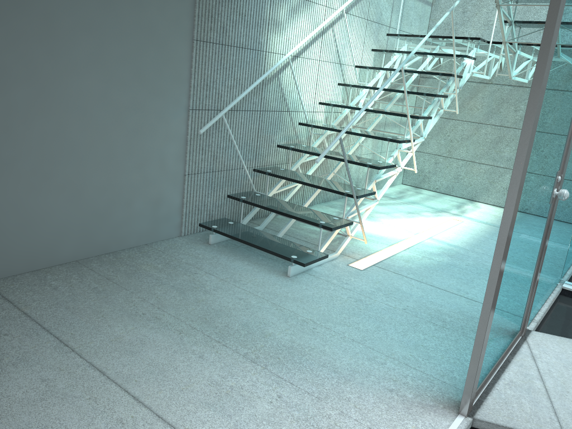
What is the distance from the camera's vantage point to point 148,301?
2.27m

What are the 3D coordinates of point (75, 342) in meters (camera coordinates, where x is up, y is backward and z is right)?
(-0.55, -1.89, -0.80)

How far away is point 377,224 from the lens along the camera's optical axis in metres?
3.96

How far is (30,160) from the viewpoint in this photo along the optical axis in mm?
2315

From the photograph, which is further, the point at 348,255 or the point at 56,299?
the point at 348,255

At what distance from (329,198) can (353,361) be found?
2627 millimetres

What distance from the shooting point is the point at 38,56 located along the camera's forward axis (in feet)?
7.34

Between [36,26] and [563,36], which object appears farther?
[36,26]

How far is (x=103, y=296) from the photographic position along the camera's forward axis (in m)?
2.27

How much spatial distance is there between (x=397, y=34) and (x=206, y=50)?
2.09 meters

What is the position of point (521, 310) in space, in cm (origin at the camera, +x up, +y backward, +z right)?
(-50, -219, 104)

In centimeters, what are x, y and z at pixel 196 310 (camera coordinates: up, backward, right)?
(-51, -224, -40)

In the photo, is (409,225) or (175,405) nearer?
(175,405)

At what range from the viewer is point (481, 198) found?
5187mm

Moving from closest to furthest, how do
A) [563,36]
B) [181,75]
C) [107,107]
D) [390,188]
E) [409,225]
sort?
1. [563,36]
2. [107,107]
3. [181,75]
4. [409,225]
5. [390,188]

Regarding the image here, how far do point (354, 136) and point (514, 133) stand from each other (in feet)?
5.45

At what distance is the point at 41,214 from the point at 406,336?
6.00 feet

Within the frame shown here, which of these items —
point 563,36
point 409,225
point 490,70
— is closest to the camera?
point 563,36

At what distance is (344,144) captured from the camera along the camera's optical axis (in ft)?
14.8

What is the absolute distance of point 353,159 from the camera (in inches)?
128

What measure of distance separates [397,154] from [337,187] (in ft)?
2.00

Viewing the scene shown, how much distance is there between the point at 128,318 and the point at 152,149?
109 cm

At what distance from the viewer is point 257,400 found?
65.9 inches
